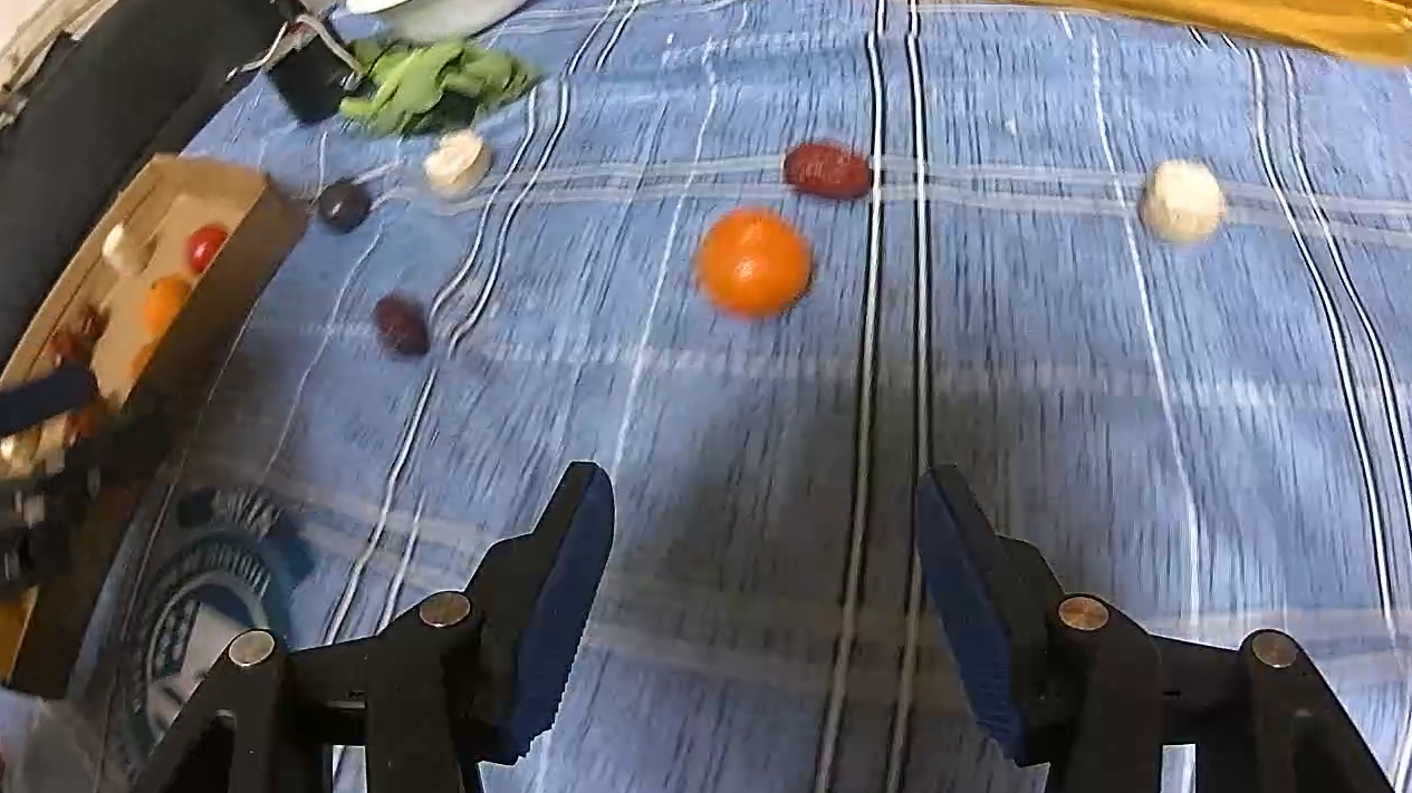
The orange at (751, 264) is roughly 32mm across.
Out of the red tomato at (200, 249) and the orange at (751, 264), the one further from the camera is the red tomato.
